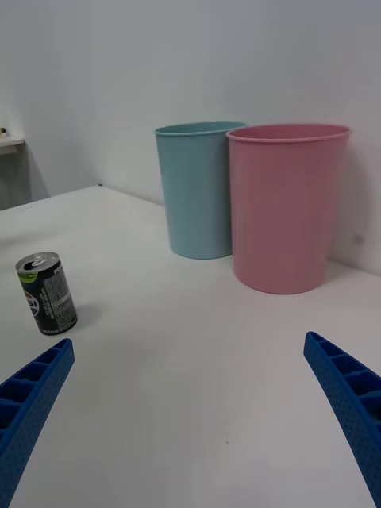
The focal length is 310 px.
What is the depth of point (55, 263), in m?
0.387
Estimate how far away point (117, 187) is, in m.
1.038
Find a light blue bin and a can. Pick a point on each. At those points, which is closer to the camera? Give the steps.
Light blue bin: at (198, 191), depth ≈ 51.7 cm
Can: at (48, 293), depth ≈ 38.7 cm
Depths: 38.7 < 51.7
Closer: can
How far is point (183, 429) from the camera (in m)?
0.293
